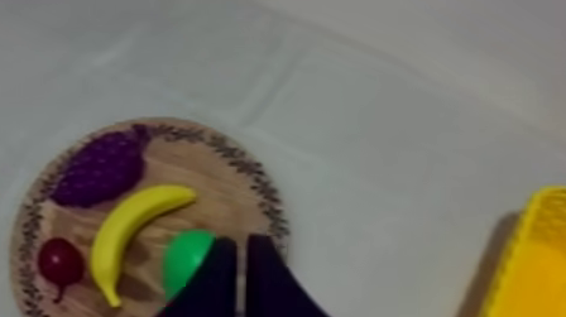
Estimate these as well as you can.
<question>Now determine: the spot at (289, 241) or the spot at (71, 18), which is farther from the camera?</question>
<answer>the spot at (71, 18)</answer>
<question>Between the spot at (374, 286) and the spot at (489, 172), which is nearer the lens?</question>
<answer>the spot at (374, 286)</answer>
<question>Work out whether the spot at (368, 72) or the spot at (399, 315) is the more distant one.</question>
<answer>the spot at (368, 72)</answer>
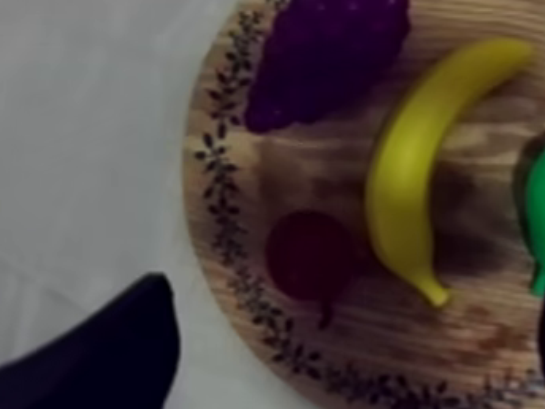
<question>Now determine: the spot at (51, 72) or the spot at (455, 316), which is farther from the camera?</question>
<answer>the spot at (51, 72)</answer>
